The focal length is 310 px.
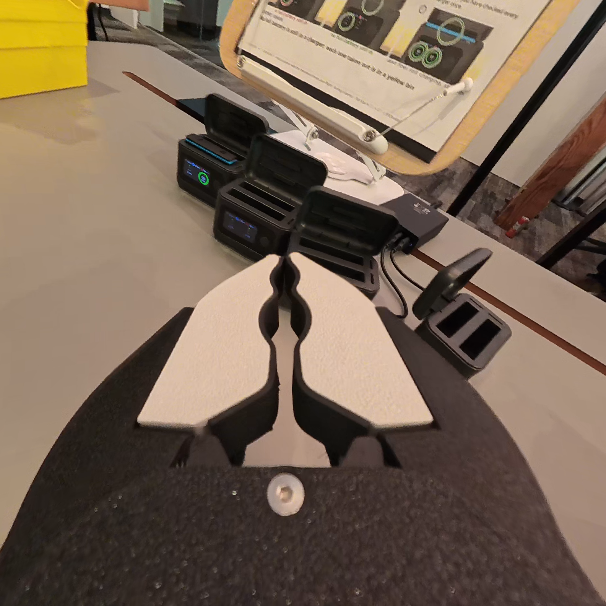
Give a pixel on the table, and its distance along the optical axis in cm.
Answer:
(38,228), 23.0 cm

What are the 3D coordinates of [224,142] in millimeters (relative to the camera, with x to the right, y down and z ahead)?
(-87, -177, 317)

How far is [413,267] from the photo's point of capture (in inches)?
14.28

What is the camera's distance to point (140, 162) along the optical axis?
329 millimetres

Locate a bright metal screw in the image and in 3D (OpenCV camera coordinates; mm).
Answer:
(285,494), at (-3, 32, 55)

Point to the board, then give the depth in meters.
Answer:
[431,157], 0.289 meters

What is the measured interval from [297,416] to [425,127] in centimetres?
30.7

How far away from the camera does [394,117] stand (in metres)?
0.29

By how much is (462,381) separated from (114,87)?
604mm

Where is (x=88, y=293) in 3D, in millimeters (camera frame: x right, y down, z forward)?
(-153, -8, 210)

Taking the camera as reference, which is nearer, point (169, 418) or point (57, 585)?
point (57, 585)

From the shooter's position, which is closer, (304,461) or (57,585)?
(57,585)

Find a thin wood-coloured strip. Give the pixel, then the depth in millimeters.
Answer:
(575, 352), 351 millimeters

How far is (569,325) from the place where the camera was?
38.6 cm

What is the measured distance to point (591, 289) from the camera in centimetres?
206.3

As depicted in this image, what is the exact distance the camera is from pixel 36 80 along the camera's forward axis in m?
0.34

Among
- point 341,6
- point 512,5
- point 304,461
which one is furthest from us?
point 341,6

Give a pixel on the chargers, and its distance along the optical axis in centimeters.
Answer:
(256, 225), 25.7 centimeters

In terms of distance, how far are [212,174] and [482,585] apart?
0.32m

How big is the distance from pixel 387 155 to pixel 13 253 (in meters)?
0.33

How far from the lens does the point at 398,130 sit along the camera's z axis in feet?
0.97

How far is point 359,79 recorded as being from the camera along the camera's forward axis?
30.3 cm
